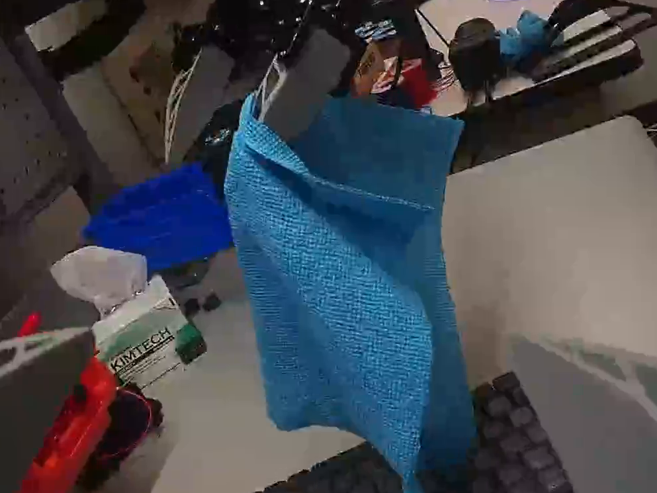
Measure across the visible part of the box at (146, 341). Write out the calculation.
Real size ≈ 8.9 cm
Endpoints: (121, 305), (168, 371)
Size in pixels = √((168 - 121)² + (371 - 305)²) = 81 px
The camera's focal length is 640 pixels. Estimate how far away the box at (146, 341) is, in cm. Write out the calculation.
Depth = focal length · real size / size in pixels = 640 · 8.9 / 81 = 70.3 cm
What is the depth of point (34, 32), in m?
0.878
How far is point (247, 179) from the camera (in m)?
0.314
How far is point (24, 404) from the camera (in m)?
0.091
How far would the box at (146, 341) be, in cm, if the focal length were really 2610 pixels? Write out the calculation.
Depth = focal length · real size / size in pixels = 2610 · 8.9 / 81 = 286.8 cm
